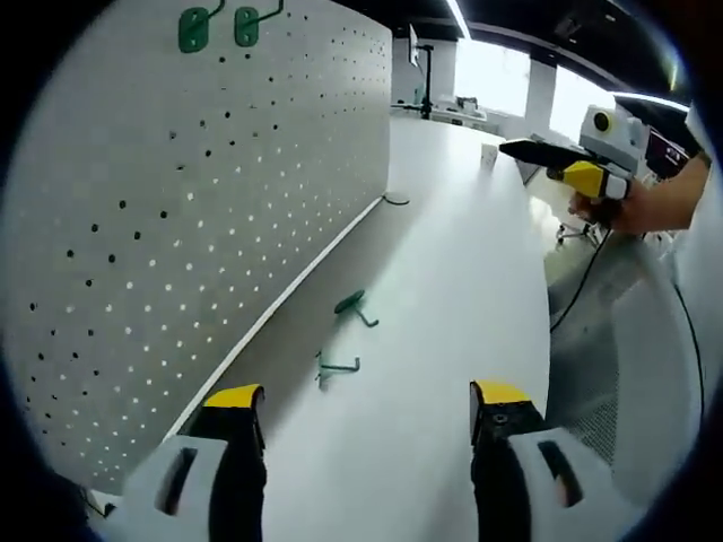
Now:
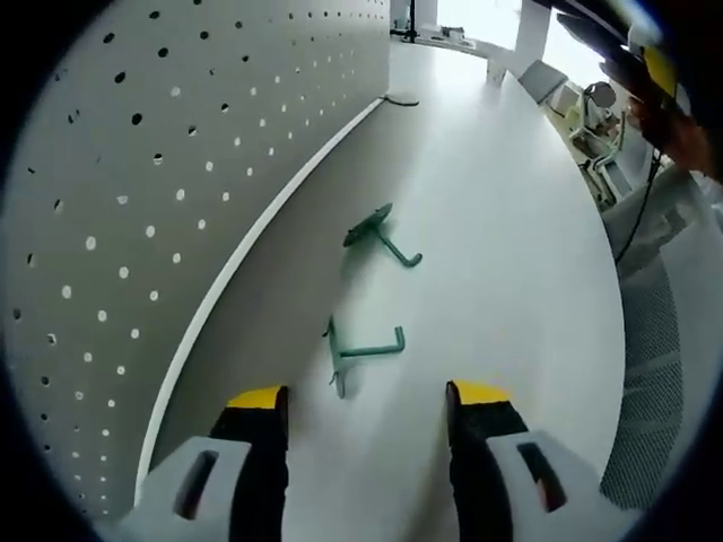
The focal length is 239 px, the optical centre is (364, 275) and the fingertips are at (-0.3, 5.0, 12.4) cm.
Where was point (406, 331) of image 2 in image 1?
[361, 360]
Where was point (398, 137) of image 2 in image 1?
[385, 237]
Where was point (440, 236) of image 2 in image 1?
[401, 309]
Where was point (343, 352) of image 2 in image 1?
[323, 365]
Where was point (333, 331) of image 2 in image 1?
[321, 355]
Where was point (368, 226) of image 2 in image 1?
[349, 303]
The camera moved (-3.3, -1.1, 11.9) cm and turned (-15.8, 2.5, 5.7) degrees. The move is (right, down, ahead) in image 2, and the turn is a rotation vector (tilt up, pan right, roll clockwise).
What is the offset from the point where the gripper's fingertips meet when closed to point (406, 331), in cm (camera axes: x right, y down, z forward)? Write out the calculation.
In image 1: (361, 360)
Lens distortion: small
Corrected for the turn = (361, 360) rotated by (15.8, -2.5, -5.7) degrees = (356, 291)
Disparity in x = 356 - 406 = -50 px
Pixels from centre = 356 - 364 = -8 px
Depth = (focal length * move right - pixels from centre * move ahead) / disparity = (239 * (-3.3) - (-8) * 11.9) / (-50) = (-788.7 - (-95.2)) / (-50) = -693.5 / (-50) = 13.9 cm
Right of the camera = (x - centre x) * depth / focal length = (406 - 364) * 13.9 / 239 = 2.4 cm
Down from the camera = (y - centre y) * depth / focal length = (331 - 275) * 13.9 / 239 = 3.3 cm
Offset = (right, down, depth) - fingertips = (2.4, 3.3, 13.9) - (-0.3, 5.0, 12.4) = (2.7, -1.7, 1.5) cm
Is that point where the fingertips would close? maybe
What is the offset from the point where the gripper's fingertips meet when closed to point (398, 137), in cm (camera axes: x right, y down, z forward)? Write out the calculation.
In image 1: (385, 237)
Lens distortion: too large to triangulate
Depth ≈ 24.4 cm
Right of the camera ≈ 3.9 cm
Down from the camera ≈ -16.1 cm
Offset = (right, down, depth) - fingertips = (3.9, -16.1, 24.4) - (-0.3, 5.0, 12.4) = (4.2, -21.1, 12.0) cm
Is that point where the fingertips would close? no
